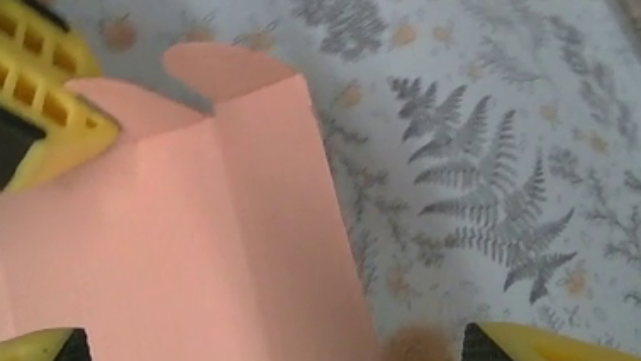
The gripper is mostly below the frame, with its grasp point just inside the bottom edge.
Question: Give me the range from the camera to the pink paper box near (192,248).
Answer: 23.2 cm.

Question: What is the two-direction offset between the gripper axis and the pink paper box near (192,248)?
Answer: Left: 2.8 cm and down: 7.2 cm.

